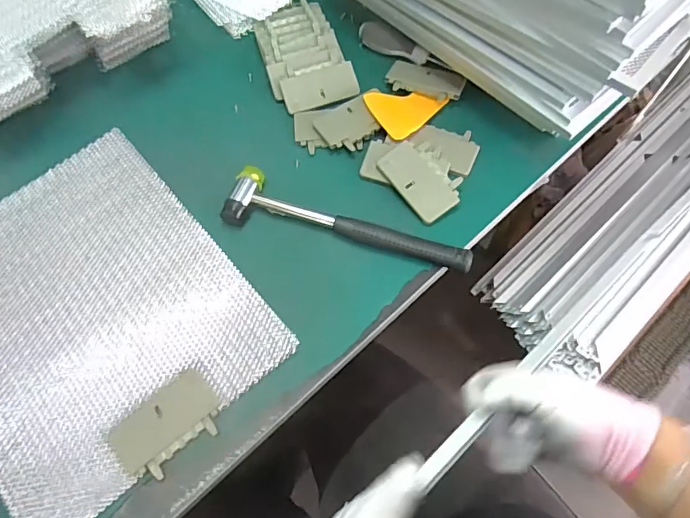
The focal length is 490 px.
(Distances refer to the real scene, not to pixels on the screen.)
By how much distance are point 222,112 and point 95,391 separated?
1.047 feet

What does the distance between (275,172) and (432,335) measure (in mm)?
789

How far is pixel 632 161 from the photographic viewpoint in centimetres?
69.9

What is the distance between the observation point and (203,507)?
56.8cm

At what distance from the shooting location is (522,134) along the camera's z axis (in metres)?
0.50

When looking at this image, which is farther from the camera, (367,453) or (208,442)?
(367,453)

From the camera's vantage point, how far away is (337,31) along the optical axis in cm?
59.3

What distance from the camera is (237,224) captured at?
0.48 meters

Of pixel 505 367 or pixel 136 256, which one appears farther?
pixel 136 256

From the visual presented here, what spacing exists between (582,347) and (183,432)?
44.6cm

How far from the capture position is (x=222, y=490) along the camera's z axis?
1.904ft

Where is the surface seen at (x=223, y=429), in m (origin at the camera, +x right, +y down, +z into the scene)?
(-0.100, 0.141, 0.402)

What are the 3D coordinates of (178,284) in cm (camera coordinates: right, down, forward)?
(-15.6, 2.4, 45.4)

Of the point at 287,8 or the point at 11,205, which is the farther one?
the point at 287,8

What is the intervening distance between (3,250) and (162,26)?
31.2cm

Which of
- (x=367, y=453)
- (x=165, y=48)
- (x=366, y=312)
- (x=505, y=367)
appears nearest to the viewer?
(x=505, y=367)

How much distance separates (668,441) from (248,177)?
41.1 cm

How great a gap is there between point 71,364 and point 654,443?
0.47 metres

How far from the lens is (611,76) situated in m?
0.39

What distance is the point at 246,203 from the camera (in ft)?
1.57

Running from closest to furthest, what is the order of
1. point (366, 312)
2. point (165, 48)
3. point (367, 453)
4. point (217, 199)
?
point (366, 312)
point (217, 199)
point (367, 453)
point (165, 48)

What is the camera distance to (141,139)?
52.9cm

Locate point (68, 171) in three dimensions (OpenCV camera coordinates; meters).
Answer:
(-0.294, -0.093, 0.516)
